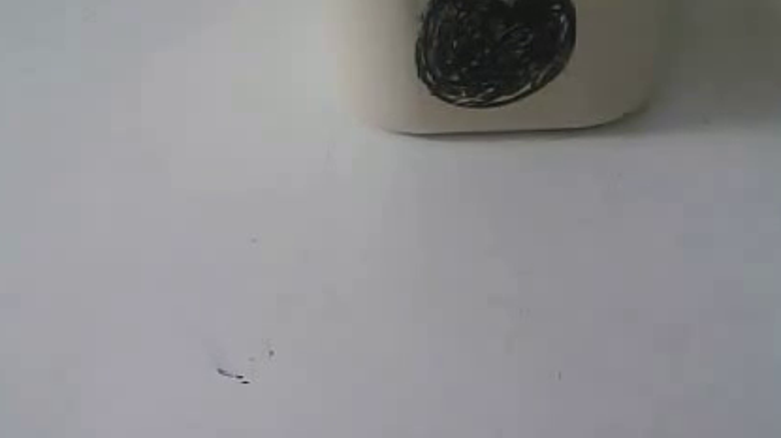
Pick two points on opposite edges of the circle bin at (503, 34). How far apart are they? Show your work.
Physical size ≈ 13.5 cm
Edges: (328, 17), (670, 17)
Size in the image = 670 - 328 = 342 px
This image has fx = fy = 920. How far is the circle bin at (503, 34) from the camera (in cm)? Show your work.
Distance from the camera = focal length × physical size / size in the image = 920 × 13.5 / 342 = 36.3 cm
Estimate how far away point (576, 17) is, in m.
0.357
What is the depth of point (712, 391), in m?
0.288
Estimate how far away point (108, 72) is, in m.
0.466
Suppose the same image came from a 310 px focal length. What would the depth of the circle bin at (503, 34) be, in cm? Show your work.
Distance from the camera = focal length × physical size / size in the image = 310 × 13.5 / 342 = 12.2 cm
